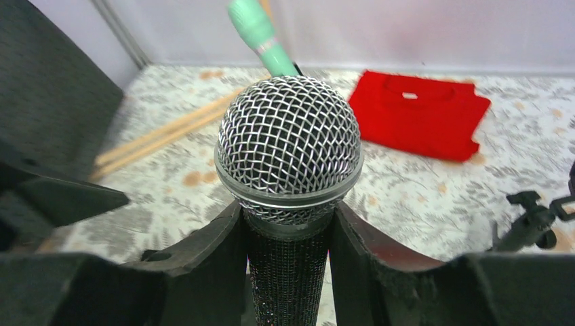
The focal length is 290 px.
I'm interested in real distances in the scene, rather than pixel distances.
Question: How long would a straight line from point <346, 296> to point <329, 70> be? A rough figure will do. Tell me briefly.
Answer: My estimate is 0.71 m.

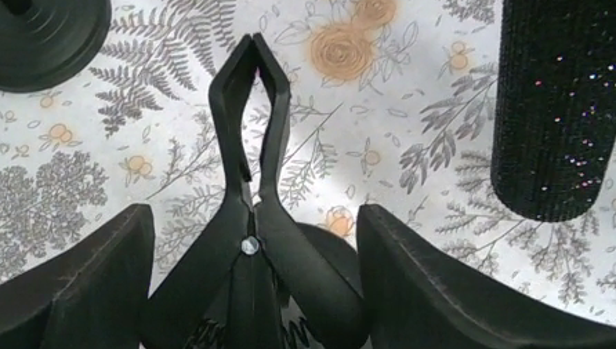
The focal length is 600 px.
Question: How long would a straight line from point <575, 272> to point <138, 79> be? A rough figure will do. Tell me briefly.
Answer: My estimate is 0.30 m.

